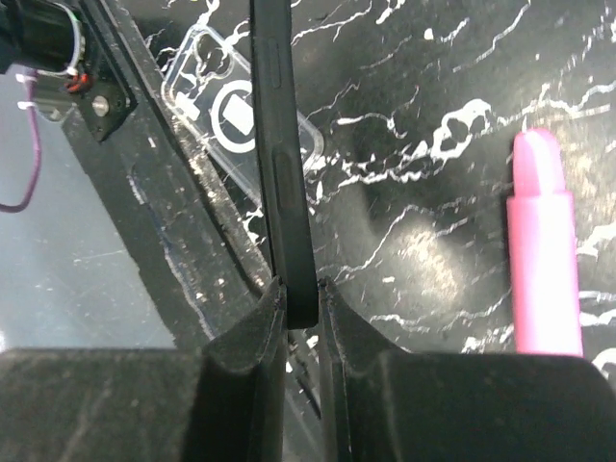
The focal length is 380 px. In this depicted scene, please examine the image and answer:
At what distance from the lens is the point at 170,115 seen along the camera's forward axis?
1.147 feet

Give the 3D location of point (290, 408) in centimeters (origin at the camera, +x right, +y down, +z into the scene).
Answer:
(-1.7, 15.7, 34.0)

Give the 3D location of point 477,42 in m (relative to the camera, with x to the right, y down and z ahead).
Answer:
(0.101, -0.115, 0.223)

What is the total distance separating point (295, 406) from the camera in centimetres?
33.8

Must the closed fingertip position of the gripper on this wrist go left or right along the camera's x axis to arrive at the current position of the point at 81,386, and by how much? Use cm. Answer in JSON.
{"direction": "left", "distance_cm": 1.8}

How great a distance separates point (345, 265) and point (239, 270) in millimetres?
106

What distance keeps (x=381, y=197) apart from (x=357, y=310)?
0.09 meters

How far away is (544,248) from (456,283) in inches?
2.53

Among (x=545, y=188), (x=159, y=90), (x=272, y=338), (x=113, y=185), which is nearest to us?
(x=272, y=338)

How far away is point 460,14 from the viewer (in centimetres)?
22.4

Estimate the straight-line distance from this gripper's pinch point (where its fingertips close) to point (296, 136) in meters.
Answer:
0.06

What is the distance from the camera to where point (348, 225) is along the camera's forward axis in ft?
0.92

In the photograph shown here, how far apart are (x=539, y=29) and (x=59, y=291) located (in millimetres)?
557

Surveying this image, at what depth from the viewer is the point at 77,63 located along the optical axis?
37.1 centimetres

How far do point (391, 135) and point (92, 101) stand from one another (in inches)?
12.24

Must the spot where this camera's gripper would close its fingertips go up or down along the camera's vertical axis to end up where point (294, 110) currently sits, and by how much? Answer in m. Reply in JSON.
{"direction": "up", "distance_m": 0.062}

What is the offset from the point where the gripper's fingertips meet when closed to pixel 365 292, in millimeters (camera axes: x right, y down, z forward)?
(44, 23, 135)

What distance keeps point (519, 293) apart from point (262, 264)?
7.71 inches

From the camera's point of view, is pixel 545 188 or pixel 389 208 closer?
pixel 545 188

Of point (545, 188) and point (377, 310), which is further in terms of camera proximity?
point (377, 310)

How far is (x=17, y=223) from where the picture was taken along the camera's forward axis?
1.632ft

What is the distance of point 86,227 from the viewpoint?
429 millimetres

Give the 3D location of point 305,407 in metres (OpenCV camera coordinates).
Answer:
(-0.003, 0.153, 0.332)

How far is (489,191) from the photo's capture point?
0.23 metres

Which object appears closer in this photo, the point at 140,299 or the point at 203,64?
the point at 203,64

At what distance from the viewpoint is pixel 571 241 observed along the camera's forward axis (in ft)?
0.65

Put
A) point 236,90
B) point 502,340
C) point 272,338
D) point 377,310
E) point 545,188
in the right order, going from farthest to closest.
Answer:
1. point 236,90
2. point 377,310
3. point 502,340
4. point 545,188
5. point 272,338
